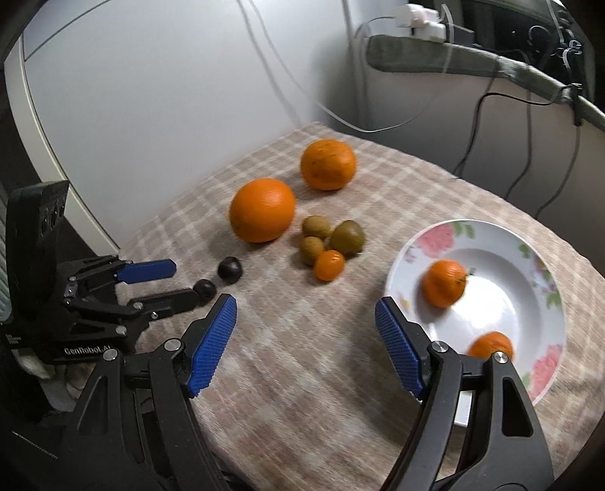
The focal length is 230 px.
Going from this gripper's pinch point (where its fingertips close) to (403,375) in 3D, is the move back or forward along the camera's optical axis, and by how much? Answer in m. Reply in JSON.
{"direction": "back", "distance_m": 0.057}

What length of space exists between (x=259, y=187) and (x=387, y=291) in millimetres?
151

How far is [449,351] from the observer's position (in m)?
0.066

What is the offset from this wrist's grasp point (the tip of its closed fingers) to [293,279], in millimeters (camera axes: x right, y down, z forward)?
(-11, 1, 80)

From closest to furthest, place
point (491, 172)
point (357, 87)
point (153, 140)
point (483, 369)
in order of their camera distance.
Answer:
point (483, 369) < point (153, 140) < point (491, 172) < point (357, 87)

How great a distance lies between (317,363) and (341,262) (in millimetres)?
87

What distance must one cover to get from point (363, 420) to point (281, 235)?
18.7 cm

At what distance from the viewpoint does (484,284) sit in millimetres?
160

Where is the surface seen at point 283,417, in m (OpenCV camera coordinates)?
(-0.014, 0.125, 0.127)

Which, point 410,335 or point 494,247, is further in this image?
point 494,247

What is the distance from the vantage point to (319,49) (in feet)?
1.208

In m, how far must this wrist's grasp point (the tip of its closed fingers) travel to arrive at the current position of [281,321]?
0.065

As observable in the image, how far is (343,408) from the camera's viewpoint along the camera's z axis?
4.99 inches

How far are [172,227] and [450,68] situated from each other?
532 millimetres

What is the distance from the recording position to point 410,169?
0.973 feet

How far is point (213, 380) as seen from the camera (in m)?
0.149

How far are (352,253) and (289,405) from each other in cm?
14.7

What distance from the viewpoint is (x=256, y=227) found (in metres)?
0.215

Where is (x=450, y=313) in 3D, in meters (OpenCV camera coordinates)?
(0.118, 0.061, 0.154)

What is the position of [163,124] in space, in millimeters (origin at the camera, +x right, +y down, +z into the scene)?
(-222, -179, 285)

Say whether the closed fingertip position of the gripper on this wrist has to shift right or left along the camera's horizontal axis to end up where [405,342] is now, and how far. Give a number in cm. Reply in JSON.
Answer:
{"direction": "right", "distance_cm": 3.8}

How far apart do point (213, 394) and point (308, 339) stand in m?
0.089

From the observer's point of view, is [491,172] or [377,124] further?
[377,124]

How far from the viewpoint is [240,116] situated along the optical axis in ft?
1.194

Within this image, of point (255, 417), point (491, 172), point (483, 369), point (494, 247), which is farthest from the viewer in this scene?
point (491, 172)

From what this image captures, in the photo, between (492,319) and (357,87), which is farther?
(357,87)

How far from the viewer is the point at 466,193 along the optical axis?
252mm
